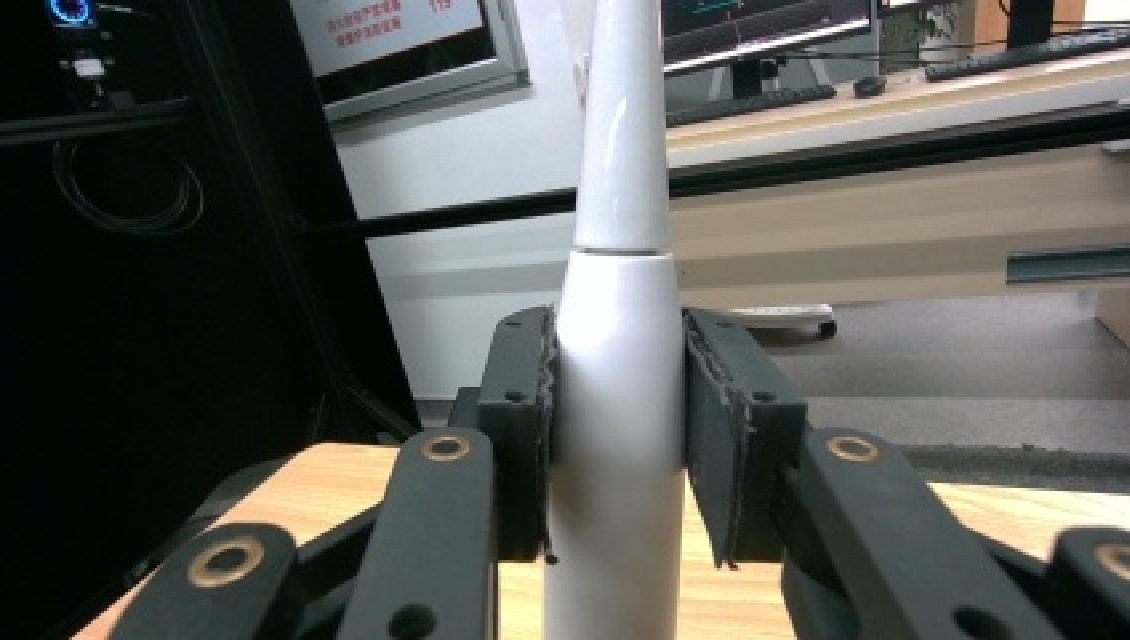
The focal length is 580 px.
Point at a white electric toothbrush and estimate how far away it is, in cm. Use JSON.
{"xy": [616, 401], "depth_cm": 9.3}
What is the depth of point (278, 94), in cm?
135.1
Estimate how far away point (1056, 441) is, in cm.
119.6
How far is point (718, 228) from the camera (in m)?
1.288
